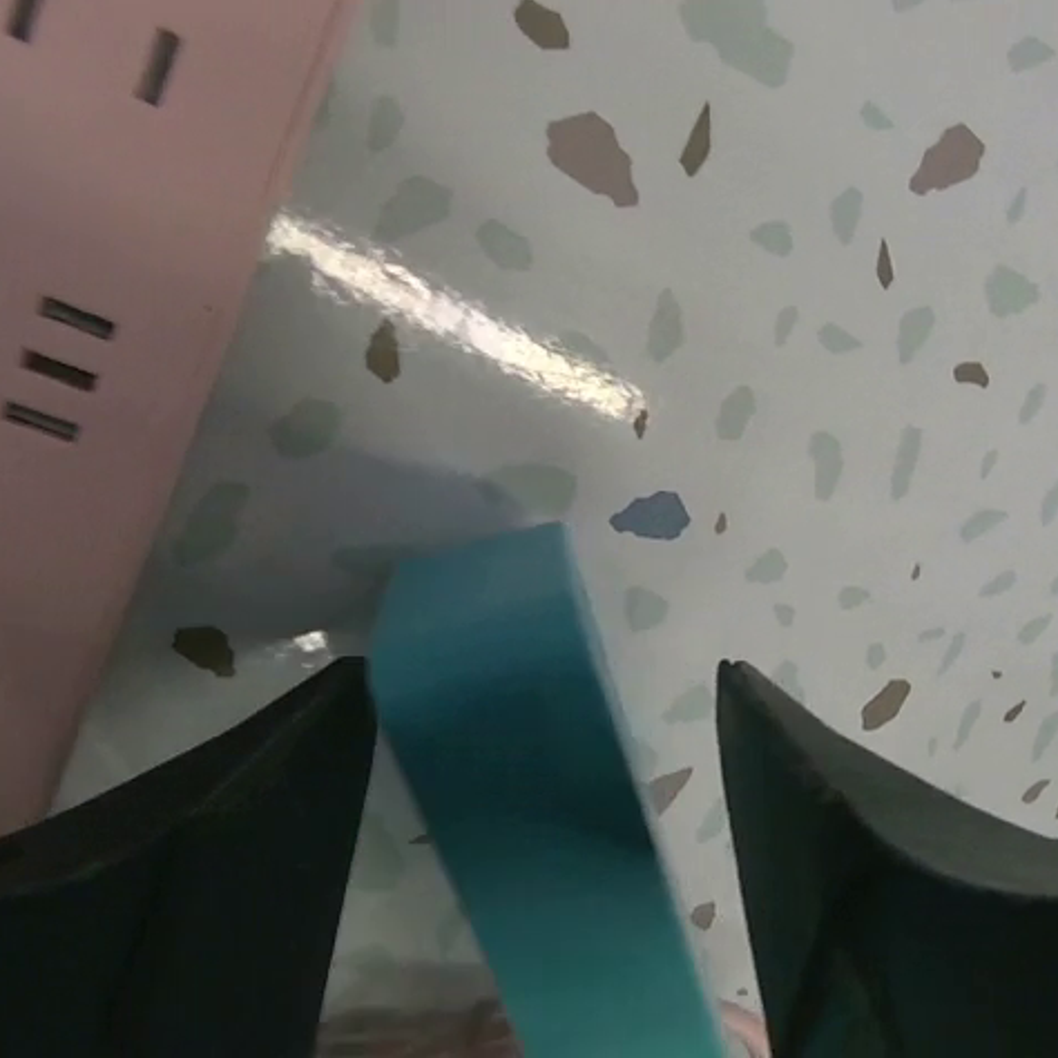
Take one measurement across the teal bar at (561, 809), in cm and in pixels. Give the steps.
True size ≈ 3.1 cm
Edge pixels: (436, 848), (634, 787)
Size in pixels = √((634 − 436)² + (848 − 787)²) = 207 px
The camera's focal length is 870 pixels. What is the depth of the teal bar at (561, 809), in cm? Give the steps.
Distance from the camera = focal length × true size / size in pixels = 870 × 3.1 / 207 = 13.0 cm
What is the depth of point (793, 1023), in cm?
9.7
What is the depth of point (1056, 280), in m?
0.223
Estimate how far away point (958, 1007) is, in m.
0.057
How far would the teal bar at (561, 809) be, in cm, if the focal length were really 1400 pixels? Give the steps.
Distance from the camera = focal length × true size / size in pixels = 1400 × 3.1 / 207 = 21.0 cm
